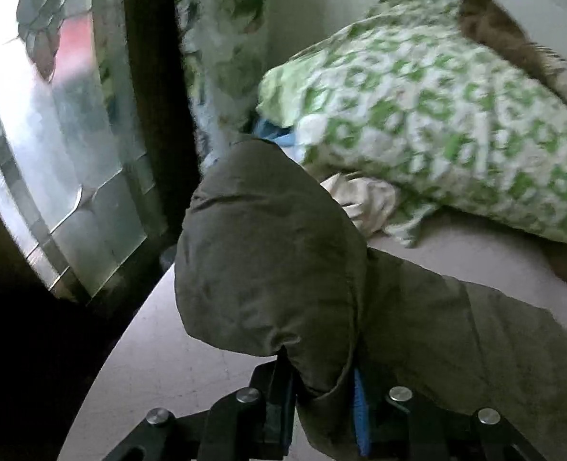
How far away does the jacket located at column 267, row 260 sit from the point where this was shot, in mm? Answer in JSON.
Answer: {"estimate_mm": 97}
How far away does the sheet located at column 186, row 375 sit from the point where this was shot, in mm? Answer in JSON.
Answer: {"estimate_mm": 244}
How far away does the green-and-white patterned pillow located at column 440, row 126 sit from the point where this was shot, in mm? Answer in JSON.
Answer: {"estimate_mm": 296}
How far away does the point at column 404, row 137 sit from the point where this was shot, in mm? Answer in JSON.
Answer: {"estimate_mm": 317}
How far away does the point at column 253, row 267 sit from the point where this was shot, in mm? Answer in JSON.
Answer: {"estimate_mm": 97}
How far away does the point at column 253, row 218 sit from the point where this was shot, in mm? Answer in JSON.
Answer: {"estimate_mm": 105}
